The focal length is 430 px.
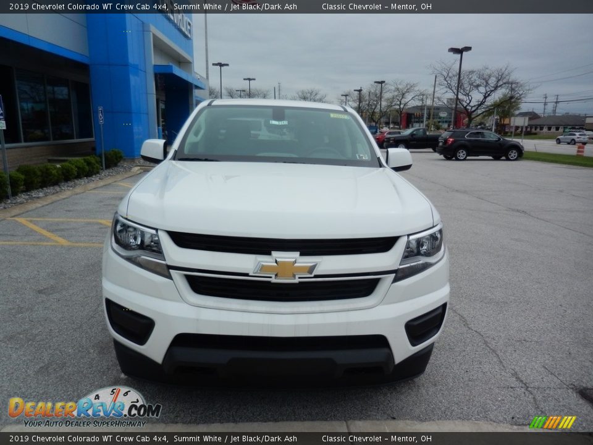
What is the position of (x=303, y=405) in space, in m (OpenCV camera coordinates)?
(0.04, 1.08, 2.58)

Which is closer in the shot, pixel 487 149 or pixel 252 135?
pixel 252 135

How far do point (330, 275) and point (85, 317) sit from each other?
253 centimetres

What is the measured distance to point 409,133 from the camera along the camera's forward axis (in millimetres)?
29969

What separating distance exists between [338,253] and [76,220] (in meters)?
6.54

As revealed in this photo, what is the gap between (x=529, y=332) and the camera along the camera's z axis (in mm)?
3621

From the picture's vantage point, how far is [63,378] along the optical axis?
277cm

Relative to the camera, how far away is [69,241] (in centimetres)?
604

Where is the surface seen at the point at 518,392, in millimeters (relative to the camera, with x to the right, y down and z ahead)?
(1428, 1090, 2791)

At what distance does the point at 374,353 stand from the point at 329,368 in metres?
0.23

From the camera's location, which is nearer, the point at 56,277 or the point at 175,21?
the point at 56,277

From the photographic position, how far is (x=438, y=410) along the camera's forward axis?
258cm

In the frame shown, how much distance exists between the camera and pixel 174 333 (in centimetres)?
204

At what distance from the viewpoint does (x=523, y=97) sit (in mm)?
45031

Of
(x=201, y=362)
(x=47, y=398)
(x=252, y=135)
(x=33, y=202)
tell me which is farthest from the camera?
(x=33, y=202)

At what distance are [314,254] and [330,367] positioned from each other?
1.75 ft

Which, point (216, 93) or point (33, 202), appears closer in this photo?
point (33, 202)

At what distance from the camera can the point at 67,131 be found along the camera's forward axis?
17.9 metres

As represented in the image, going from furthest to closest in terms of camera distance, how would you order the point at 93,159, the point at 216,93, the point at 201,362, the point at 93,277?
the point at 216,93 > the point at 93,159 > the point at 93,277 > the point at 201,362

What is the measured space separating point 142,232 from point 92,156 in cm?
1291

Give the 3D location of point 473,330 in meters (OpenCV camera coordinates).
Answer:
(1.47, 0.90, 3.62)

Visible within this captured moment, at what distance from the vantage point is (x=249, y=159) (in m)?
3.33

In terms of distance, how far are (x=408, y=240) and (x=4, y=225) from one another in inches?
276
